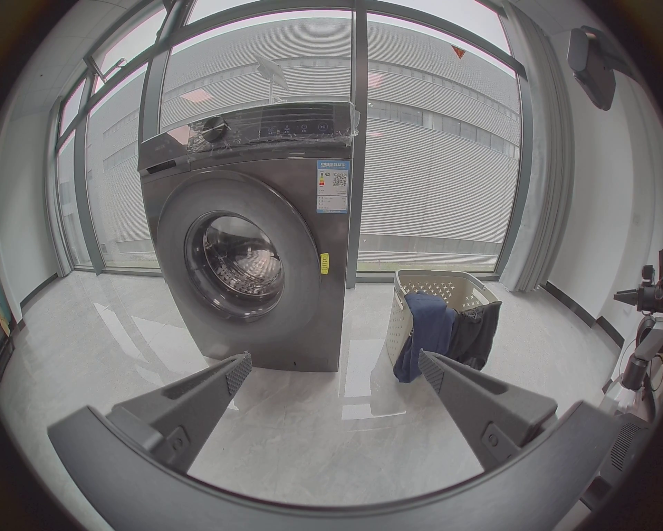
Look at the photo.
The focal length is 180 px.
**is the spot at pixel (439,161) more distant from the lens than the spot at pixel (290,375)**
Yes

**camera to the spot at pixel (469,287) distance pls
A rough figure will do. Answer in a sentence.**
Seen from the camera, the spot at pixel (469,287) lies at a depth of 66 centimeters.

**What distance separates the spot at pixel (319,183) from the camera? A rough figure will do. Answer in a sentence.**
From the lens, the spot at pixel (319,183) is about 35 centimeters away.

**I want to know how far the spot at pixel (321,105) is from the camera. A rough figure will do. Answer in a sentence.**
Looking through the camera, the spot at pixel (321,105) is about 28 centimeters away.

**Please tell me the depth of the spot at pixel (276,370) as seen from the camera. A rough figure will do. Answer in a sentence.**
The depth of the spot at pixel (276,370) is 64 centimeters.

